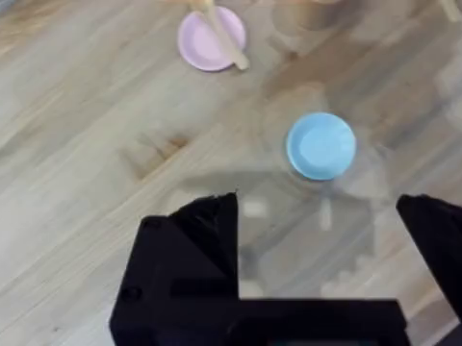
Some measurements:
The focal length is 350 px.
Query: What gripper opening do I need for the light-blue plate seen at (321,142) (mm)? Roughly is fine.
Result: Something like 80 mm.
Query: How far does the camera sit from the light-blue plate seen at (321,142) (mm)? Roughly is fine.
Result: Depth: 411 mm.
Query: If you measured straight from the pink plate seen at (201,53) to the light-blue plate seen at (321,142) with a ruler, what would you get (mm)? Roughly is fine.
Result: 179 mm or so.
